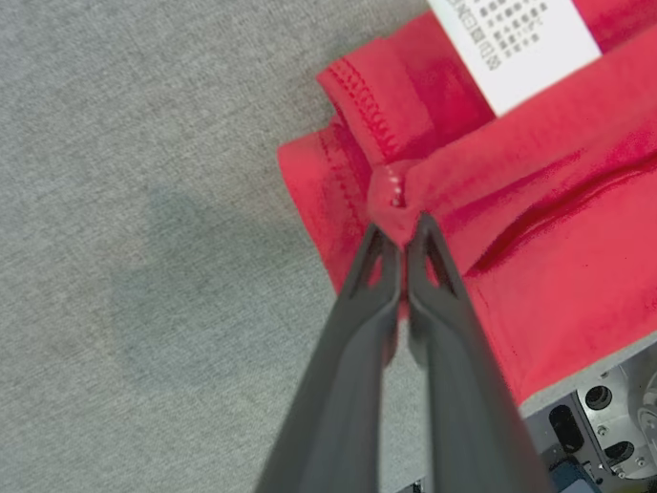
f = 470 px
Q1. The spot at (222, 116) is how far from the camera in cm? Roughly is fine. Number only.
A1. 15

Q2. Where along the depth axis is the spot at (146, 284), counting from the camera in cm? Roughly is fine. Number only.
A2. 17

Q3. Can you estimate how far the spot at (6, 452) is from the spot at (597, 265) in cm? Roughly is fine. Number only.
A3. 23

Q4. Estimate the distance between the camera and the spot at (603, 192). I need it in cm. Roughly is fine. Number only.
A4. 16

